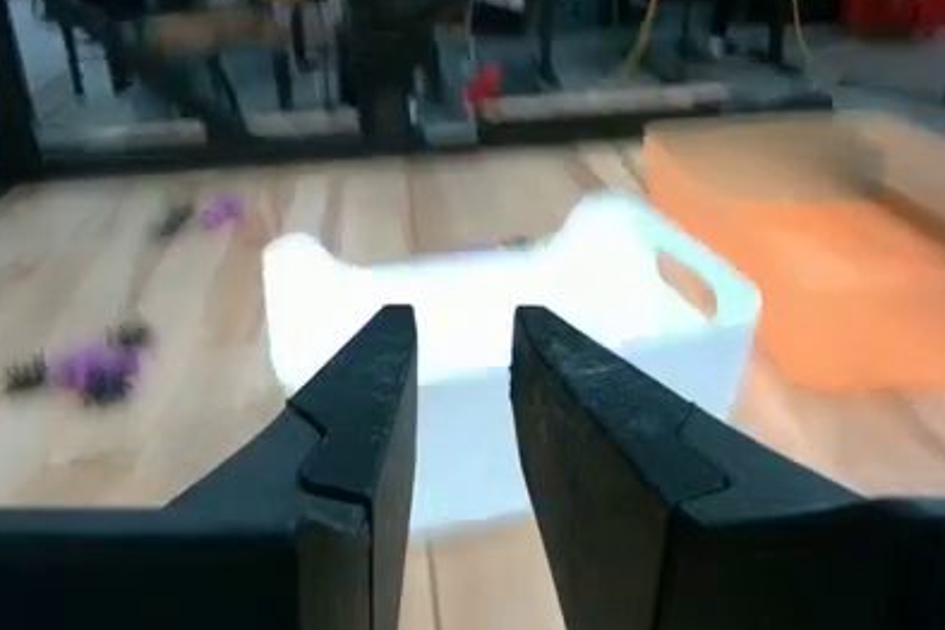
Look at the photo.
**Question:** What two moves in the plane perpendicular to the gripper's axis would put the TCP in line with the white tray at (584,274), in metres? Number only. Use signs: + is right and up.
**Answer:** (+0.085, -0.118)

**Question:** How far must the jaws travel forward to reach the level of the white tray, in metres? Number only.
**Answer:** 0.290

